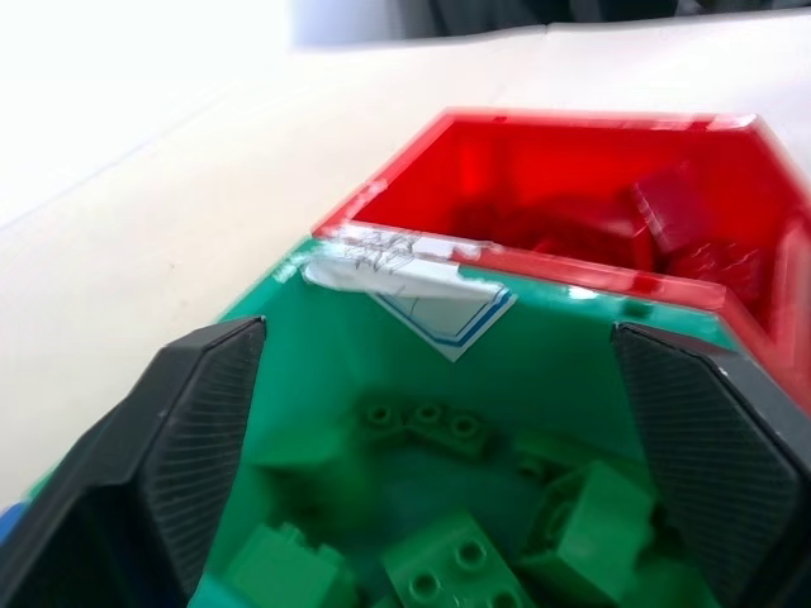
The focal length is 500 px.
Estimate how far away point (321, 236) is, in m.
0.187
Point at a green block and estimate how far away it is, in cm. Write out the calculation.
Pixel: (589, 532)
Edges: (540, 511), (639, 554)
Apparent size = √((639 - 540)² + (554 - 511)²) = 108 px
Real size ≈ 3.1 cm
Distance from the camera = focal length × real size / apparent size = 500 × 3.1 / 108 = 14.4 cm
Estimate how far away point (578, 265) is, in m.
0.152
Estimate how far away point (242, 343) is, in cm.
8.8
